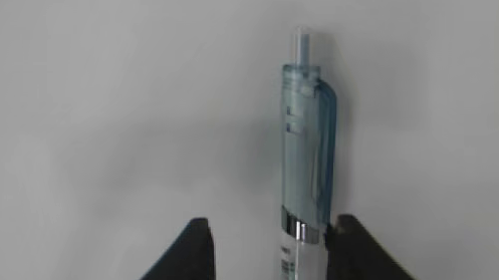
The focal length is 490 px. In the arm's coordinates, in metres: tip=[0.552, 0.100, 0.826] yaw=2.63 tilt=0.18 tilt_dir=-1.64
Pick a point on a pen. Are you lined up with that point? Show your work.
Pen: at (303, 167)
Spot straight below the gripper: (274, 181)
Offset right in the image ~ 0.009 m
Offset up in the image ~ 0.008 m
Image right, in the arm's axes = (cos(yaw), sin(yaw)) = (cos(2.63), sin(2.63)) = (-0.872, 0.490)
Image up, in the arm's axes = (-sin(yaw), cos(yaw)) = (-0.490, -0.872)
Move = offset right * image right + offset up * image up = 0.009 * (-0.872, 0.490) + 0.008 * (-0.490, -0.872) = (-0.012, -0.003) m
Target = tip + move = (0.552, 0.100) + (-0.012, -0.003) = (0.540, 0.097) m
Distance to move = sqrt((-0.012)**2 + (-0.003)**2) = 0.012 m
Lined up (within 0.02 m)? 0.012 < 0.02, so yes
